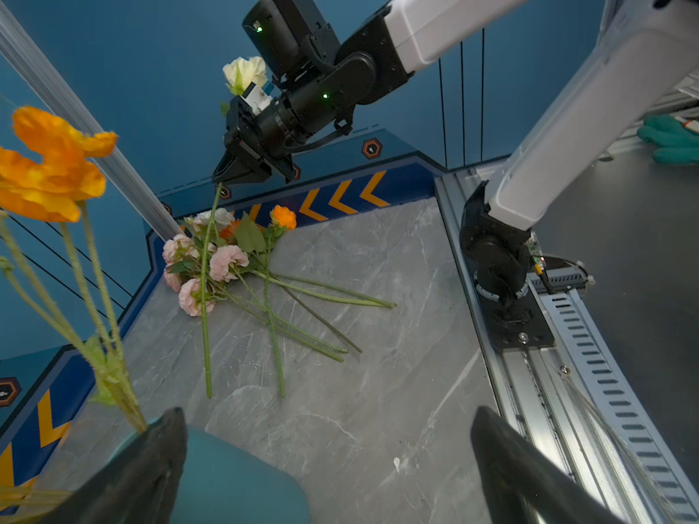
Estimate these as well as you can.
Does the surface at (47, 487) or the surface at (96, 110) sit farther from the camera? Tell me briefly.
The surface at (96, 110) is the more distant one.
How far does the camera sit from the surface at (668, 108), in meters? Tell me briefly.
It's 0.630 m away.
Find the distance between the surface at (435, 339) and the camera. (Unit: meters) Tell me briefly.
Roughly 0.436 m from the viewpoint.
